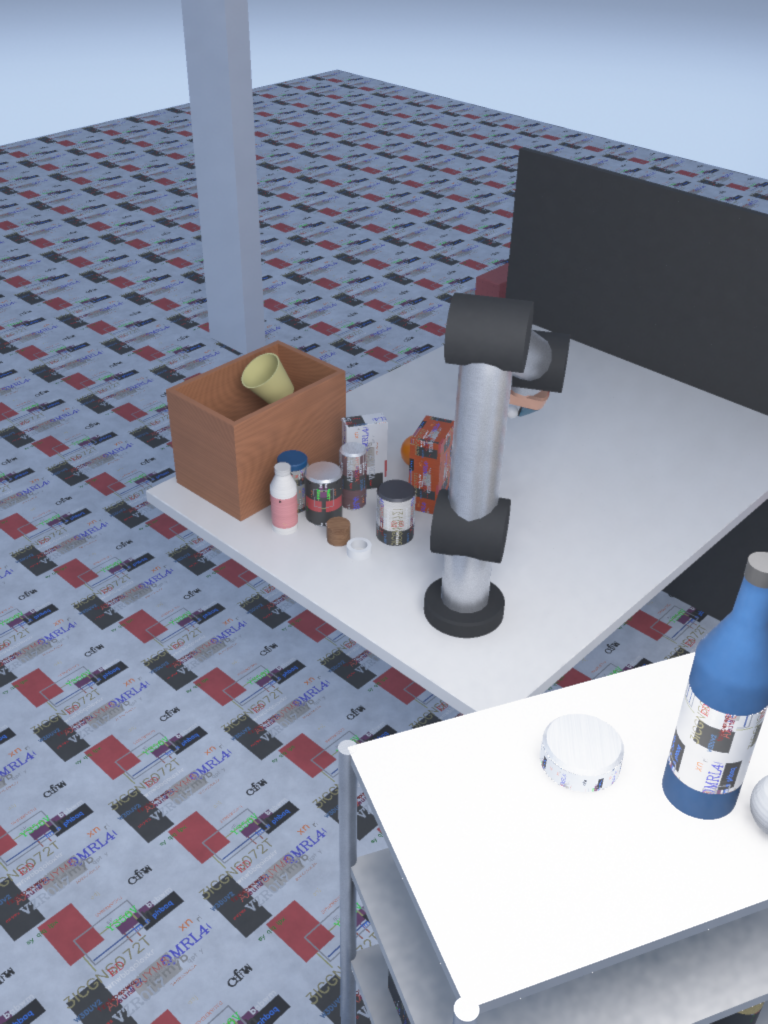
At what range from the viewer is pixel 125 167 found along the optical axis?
18.996ft

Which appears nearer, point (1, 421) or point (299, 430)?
point (299, 430)

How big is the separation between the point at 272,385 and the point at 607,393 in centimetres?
87.4

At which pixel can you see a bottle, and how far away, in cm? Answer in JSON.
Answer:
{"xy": [284, 500], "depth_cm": 199.4}

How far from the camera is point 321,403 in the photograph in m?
2.112

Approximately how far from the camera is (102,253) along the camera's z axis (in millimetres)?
4789

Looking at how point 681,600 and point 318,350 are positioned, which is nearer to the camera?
point 681,600

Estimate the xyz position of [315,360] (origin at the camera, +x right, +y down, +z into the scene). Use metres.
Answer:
(-0.141, -0.313, 2.163)

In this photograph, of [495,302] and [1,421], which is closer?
[495,302]

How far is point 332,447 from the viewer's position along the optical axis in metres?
2.200

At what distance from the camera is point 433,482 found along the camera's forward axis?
6.760 feet

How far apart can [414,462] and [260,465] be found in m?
0.301

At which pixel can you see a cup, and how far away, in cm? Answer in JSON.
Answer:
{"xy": [267, 378], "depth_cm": 217.2}

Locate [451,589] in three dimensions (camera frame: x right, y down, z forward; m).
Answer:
(0.115, 0.133, 1.793)

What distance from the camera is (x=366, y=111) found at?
6.801 metres

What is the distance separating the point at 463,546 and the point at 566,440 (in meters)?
0.724

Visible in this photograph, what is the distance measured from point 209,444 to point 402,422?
533 millimetres

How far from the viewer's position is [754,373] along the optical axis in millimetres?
2430

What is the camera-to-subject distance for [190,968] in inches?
77.76
